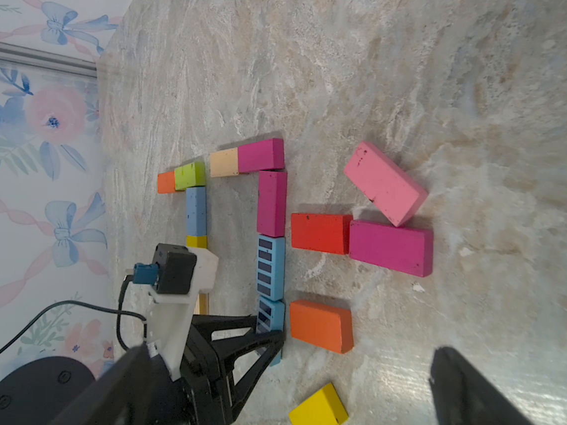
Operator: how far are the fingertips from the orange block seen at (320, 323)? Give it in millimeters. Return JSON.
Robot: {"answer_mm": 208}
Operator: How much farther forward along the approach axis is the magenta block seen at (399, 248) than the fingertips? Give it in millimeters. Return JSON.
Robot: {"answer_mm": 130}
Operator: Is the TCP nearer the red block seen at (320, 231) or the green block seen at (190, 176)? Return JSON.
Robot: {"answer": "red block"}
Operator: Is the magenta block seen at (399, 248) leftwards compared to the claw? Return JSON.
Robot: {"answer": false}
